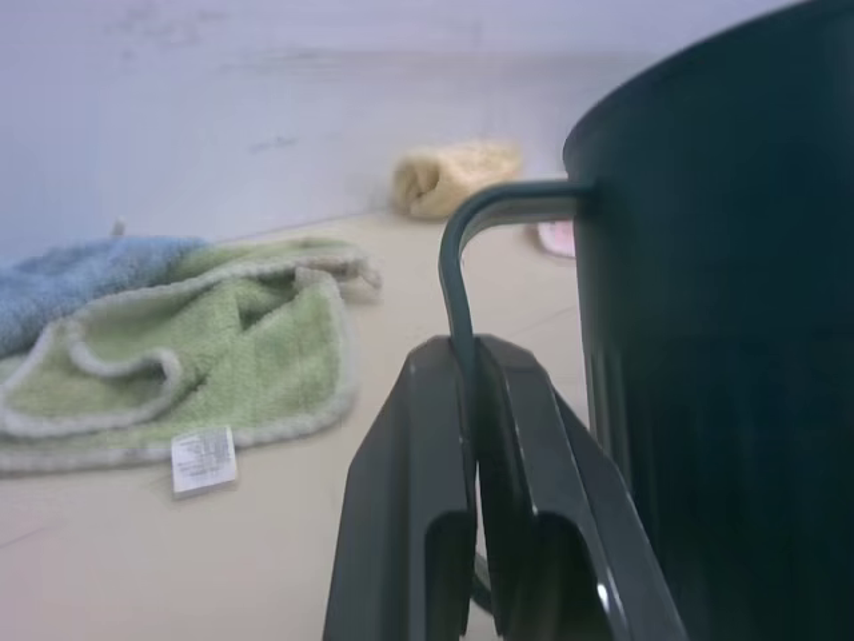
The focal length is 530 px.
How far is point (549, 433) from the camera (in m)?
0.07
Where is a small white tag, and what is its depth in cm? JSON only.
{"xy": [204, 460], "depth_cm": 21.2}
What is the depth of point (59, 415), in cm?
24.0
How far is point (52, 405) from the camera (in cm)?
25.0
